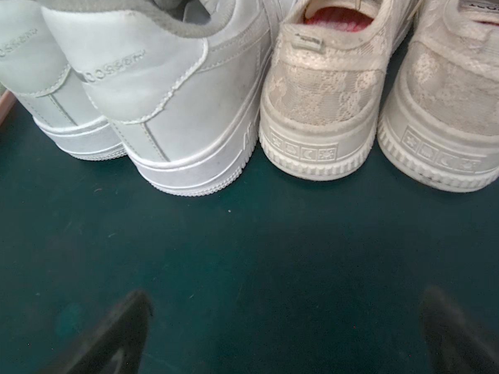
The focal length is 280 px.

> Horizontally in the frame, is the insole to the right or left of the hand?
right
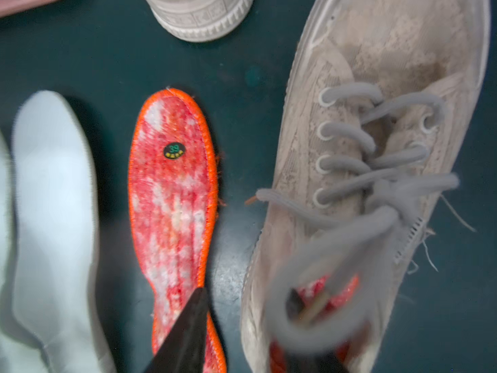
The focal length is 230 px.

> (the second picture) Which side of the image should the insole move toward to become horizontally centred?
right
